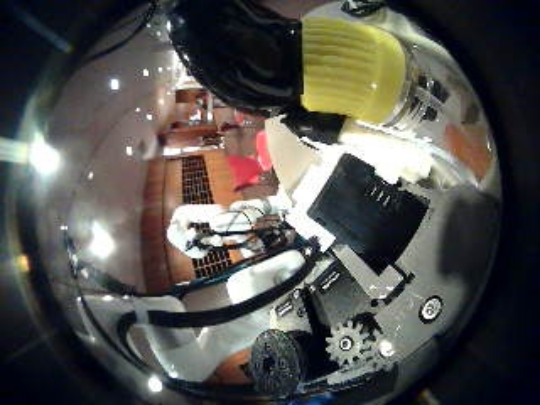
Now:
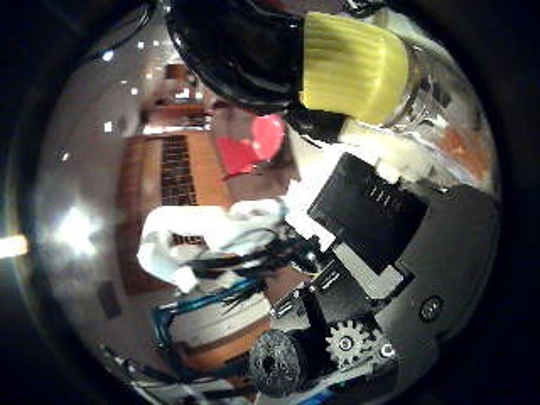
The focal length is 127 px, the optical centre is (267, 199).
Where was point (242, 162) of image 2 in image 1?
[247, 175]
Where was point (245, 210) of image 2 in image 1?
[236, 206]
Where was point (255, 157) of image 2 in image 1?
[259, 170]
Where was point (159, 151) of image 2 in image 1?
[179, 170]
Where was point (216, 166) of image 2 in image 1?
[231, 180]
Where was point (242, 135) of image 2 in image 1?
[251, 151]
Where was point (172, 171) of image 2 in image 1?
[192, 187]
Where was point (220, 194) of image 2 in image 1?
hidden
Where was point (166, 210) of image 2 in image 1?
[185, 207]
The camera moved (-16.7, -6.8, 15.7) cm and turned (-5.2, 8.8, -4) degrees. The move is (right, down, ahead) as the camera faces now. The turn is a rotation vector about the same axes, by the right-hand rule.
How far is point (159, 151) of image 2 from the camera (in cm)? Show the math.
Same point in image 1: (179, 170)
Lens distortion: too large to triangulate
Depth by eye ≈ 281.5 cm
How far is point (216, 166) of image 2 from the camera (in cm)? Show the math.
Same point in image 1: (231, 180)
Lens distortion: small
Without the rotation = (231, 180) rotated by (5.2, -8.8, 4) degrees = (210, 163)
Shift in x = 210 − 216 = -6 px, too small to triangulate
Depth by eye ≈ 359.5 cm
